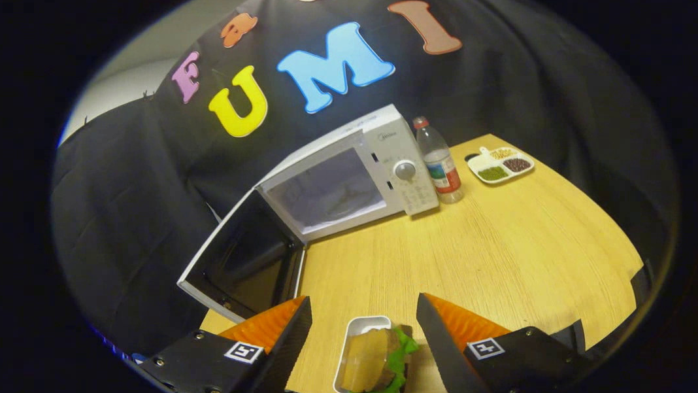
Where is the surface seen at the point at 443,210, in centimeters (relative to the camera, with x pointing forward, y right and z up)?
(42.1, 19.9, -3.2)

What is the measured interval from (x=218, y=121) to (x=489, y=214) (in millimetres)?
1056

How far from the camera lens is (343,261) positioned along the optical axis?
0.444 m

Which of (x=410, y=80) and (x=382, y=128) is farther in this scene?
(x=410, y=80)

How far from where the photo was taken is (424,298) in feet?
0.396

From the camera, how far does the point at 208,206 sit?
1.000m

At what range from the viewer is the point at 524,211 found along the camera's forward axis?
0.292m

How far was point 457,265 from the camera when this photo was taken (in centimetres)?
28.9

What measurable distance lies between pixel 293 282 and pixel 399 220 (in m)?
0.288

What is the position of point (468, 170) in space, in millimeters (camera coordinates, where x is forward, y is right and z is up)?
(497, 312, 84)

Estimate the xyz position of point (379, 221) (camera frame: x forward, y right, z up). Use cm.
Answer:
(50.0, 7.2, -6.7)

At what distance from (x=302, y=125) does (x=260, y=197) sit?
1.302ft

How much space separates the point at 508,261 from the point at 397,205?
0.264 metres

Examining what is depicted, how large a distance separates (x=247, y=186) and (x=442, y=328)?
1.018 meters

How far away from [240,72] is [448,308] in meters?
1.003

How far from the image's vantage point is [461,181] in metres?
0.475

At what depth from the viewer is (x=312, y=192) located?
2.216 ft

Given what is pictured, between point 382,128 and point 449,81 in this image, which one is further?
point 449,81

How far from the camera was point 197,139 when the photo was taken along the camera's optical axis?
838mm

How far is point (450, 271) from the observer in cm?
28.8

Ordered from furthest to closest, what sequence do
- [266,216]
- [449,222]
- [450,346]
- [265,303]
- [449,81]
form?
[449,81]
[266,216]
[449,222]
[265,303]
[450,346]

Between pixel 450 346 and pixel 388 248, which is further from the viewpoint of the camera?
pixel 388 248

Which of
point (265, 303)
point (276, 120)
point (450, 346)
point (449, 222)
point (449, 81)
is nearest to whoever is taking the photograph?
point (450, 346)
